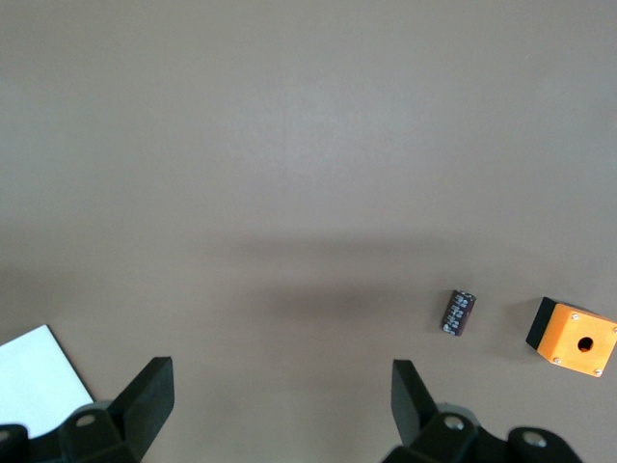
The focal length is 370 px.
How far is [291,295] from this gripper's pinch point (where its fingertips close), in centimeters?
40.1

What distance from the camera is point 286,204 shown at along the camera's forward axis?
0.54m

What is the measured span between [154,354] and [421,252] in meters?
0.44

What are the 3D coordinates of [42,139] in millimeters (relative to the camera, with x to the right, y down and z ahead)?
(-394, -137, 542)

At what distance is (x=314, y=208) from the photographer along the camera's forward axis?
54.2 cm

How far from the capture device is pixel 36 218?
0.56 metres

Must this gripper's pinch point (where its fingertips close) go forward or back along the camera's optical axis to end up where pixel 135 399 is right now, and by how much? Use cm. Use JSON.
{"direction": "back", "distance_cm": 4.6}

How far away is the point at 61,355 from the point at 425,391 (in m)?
0.65

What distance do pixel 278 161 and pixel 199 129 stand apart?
12.2cm

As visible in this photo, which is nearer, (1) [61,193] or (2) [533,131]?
(2) [533,131]

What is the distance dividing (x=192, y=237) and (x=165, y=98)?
0.662 ft

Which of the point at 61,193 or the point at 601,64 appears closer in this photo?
the point at 601,64

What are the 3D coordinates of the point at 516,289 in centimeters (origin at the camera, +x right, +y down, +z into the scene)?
(30.4, 8.4, 54.9)

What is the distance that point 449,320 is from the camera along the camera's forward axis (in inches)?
21.23

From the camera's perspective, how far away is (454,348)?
0.57 metres

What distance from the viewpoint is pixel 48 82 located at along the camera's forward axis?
530 millimetres

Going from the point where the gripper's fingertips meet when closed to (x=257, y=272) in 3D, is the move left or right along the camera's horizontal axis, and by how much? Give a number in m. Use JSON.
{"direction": "left", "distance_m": 0.069}

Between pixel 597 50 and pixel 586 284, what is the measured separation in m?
0.32

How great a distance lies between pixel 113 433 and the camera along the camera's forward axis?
101 mm

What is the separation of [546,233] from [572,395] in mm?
261

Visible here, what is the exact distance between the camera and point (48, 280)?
0.58m

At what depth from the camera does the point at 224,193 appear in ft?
1.78

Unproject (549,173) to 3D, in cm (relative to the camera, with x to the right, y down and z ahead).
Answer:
(33.7, -8.4, 52.1)

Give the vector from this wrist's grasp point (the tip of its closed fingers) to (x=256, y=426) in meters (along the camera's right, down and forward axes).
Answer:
(-0.076, 0.253, 0.435)

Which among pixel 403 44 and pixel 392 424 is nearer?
pixel 403 44
